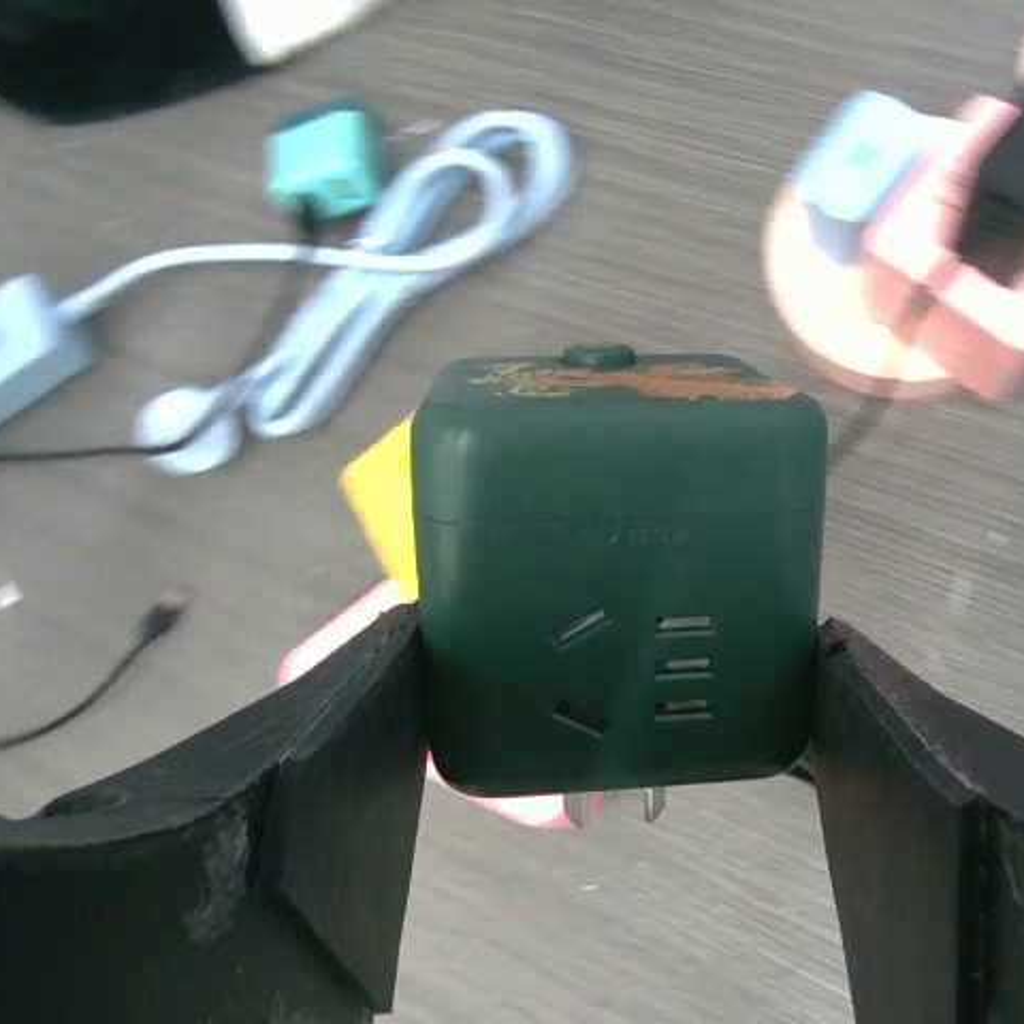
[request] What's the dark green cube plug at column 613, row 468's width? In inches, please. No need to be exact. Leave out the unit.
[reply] 2
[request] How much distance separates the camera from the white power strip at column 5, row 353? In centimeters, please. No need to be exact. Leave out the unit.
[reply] 42
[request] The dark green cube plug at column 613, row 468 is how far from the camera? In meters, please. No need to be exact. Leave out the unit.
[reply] 0.12
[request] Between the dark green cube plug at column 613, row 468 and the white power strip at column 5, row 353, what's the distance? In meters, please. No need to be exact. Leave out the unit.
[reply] 0.42
